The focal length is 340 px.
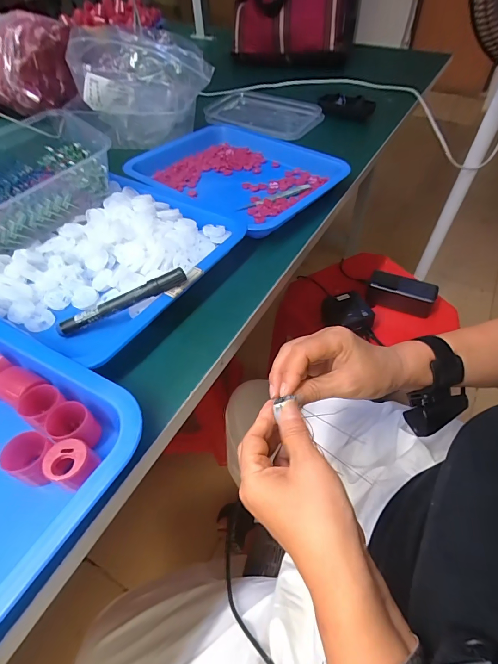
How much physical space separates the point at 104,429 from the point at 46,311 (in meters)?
0.163

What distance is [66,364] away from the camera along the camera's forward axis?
286mm

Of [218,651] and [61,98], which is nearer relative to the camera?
[218,651]

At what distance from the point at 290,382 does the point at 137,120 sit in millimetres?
527

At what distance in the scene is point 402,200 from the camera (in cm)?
173.2

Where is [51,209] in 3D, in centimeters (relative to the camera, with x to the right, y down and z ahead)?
(-22.7, -14.1, 42.5)

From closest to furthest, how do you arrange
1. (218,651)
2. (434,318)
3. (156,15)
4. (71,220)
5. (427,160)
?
(218,651) < (71,220) < (434,318) < (156,15) < (427,160)

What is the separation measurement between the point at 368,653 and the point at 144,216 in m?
0.429

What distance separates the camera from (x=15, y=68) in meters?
0.658

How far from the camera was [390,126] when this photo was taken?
68.5 cm

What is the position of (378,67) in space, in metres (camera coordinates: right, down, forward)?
(0.367, -0.730, 0.960)

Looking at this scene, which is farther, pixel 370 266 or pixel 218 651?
pixel 370 266

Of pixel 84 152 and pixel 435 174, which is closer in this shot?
pixel 84 152

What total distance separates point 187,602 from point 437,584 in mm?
338

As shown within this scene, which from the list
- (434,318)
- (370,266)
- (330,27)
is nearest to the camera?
(434,318)

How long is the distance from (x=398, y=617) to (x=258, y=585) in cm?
28.8

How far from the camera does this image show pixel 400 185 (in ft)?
5.356

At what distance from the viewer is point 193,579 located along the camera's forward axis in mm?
491

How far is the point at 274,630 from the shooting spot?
357 millimetres

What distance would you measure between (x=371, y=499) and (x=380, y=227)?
1.724 metres

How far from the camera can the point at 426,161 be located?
1589mm

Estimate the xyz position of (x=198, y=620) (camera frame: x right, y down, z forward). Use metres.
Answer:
(-0.058, 0.342, 0.400)

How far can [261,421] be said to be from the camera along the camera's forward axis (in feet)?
0.930
